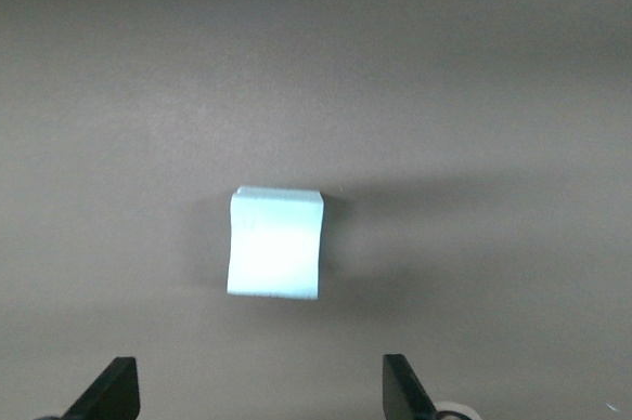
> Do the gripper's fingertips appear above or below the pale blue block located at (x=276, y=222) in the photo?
Below
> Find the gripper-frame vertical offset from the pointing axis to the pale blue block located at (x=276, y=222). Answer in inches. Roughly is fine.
Up: 2 in
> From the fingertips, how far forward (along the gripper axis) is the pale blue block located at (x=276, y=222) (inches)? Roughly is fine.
4 in
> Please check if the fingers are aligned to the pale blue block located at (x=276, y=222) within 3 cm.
No
